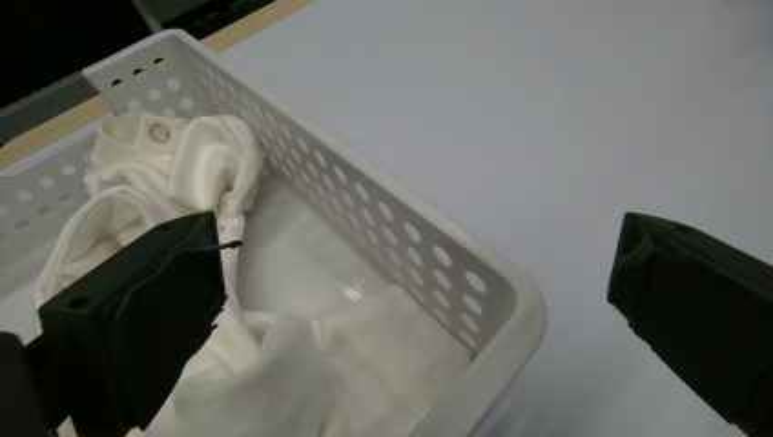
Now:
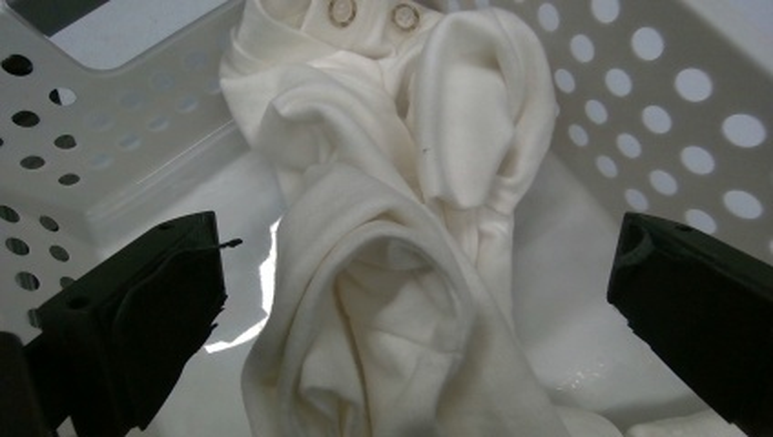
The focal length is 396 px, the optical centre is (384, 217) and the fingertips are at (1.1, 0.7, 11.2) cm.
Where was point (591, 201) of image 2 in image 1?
[310, 209]
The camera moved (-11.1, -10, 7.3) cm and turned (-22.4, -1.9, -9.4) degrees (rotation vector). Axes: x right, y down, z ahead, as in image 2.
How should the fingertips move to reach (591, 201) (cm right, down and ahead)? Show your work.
In image 1: (310, 209)
Lens distortion: small
With the camera's turn undone = (310, 209) rotated by (22.4, 1.9, 9.4) degrees = (333, 33)
Disparity in x = 333 − 591 = -258 px
Pixels from centre = 333 − 384 = -51 px
Depth = (focal length × move right − pixels from centre × move ahead) ÷ disparity = (396 × (-11.1) − (-51) × 7.3) ÷ (-258) = (-4395.6 − (-372.3)) ÷ (-258) = -4023.3 ÷ (-258) = 15.6 cm
Right of the camera = (x − centre x) × depth ÷ focal length = (591 − 384) × 15.6 ÷ 396 = 8.2 cm
Down from the camera = (y − centre y) × depth ÷ focal length = (201 − 217) × 15.6 ÷ 396 = -0.6 cm
Offset = (right, down, depth) − fingertips = (8.2, -0.6, 15.6) − (1.1, 0.7, 11.2) = (7.1, -1.3, 4.4) cm
Between the fingers? no
